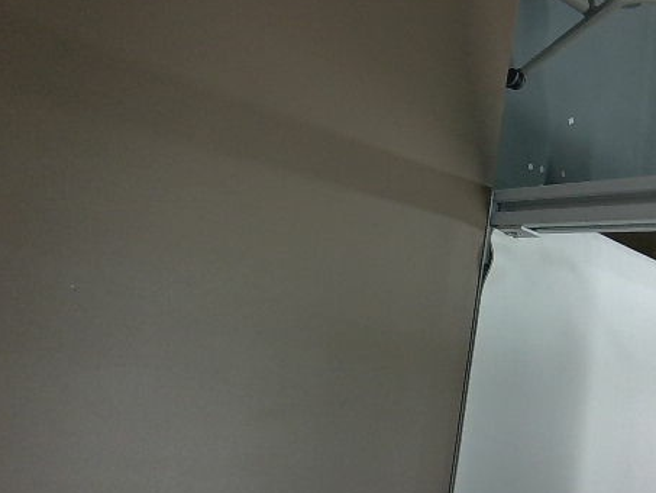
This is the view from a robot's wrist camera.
1. What's the z-distance of point (64,44) from the camera?
It's 326 mm away.
2. Give me the range from the camera to point (427,103).
Maybe 472 mm.
3. Point (106,202) closer than 420 mm to the lens? True or false?
true
4. closer one? point (507,411) / point (212,150)
Pretty sure it's point (212,150).
